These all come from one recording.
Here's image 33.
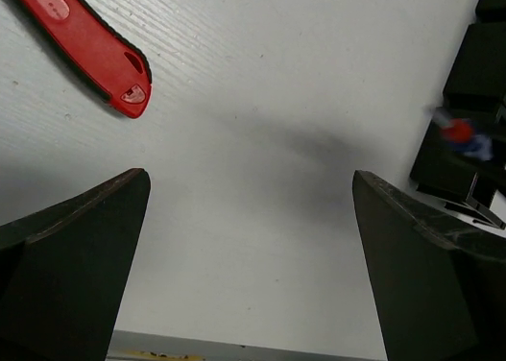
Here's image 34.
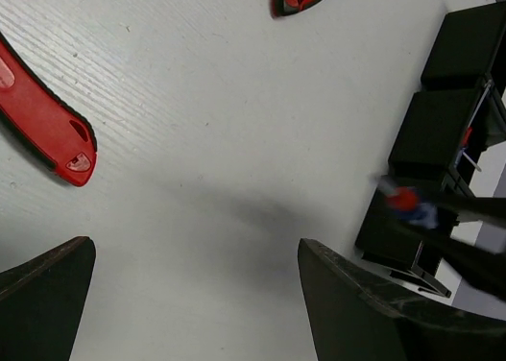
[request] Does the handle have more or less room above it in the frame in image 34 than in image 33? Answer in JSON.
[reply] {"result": "more"}
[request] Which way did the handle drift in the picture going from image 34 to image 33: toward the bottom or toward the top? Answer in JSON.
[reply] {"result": "toward the top"}
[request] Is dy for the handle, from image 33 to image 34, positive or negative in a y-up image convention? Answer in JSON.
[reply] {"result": "negative"}
